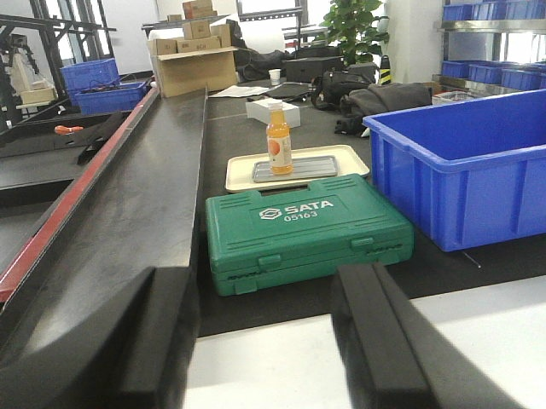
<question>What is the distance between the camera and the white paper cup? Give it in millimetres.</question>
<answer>2542 millimetres.</answer>
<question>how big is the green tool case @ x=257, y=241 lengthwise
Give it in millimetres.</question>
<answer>330 millimetres.</answer>
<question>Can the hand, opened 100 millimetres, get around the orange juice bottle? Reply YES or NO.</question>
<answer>YES.</answer>
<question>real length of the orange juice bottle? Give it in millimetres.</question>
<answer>192 millimetres.</answer>
